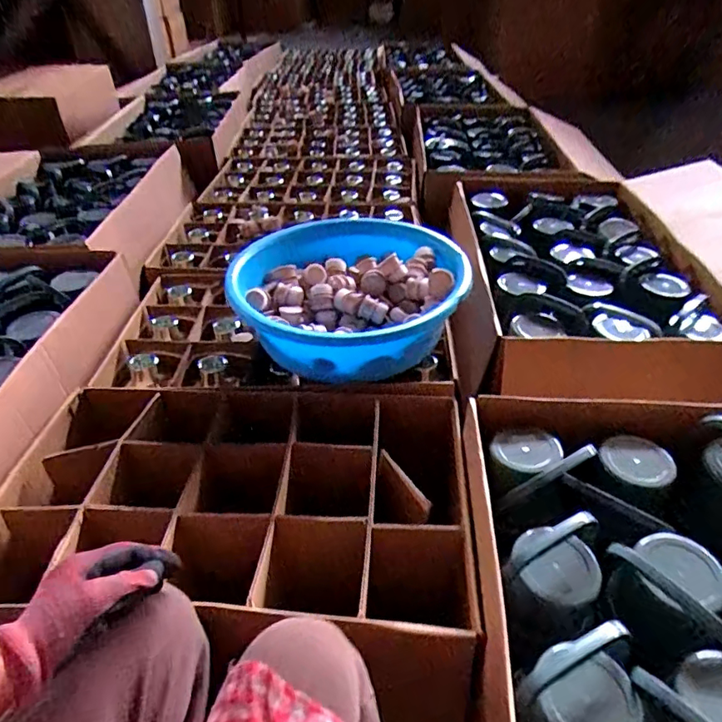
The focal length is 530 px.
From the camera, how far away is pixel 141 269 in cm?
111.0

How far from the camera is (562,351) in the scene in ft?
2.708

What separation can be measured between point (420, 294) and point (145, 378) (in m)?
0.472

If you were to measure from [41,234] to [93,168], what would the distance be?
1.455ft

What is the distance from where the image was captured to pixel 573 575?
21.77 inches

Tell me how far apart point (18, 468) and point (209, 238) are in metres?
0.691

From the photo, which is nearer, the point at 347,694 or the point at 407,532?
the point at 347,694

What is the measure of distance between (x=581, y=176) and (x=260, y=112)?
132.5 cm

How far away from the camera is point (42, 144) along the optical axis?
170.4 centimetres

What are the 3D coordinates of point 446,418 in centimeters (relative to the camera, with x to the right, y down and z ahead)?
(13.0, 8.8, 80.7)

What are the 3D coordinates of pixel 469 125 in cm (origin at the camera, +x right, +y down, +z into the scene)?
(35.7, -77.6, 173.6)

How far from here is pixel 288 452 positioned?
72.7cm

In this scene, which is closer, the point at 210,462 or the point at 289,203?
the point at 210,462

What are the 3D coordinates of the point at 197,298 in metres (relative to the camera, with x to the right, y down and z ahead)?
(-0.337, -0.130, 1.089)

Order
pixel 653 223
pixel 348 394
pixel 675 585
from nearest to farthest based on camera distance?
pixel 675 585, pixel 348 394, pixel 653 223

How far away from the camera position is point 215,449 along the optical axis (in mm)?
737

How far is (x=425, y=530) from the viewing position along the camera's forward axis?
63.2cm

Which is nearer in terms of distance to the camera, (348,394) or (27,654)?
(27,654)

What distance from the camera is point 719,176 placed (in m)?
1.172

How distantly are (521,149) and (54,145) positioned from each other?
141.6 centimetres

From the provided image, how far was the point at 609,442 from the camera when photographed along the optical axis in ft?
2.220

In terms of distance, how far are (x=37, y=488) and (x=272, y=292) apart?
1.441 ft

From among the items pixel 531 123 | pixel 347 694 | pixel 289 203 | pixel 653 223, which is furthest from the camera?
pixel 531 123
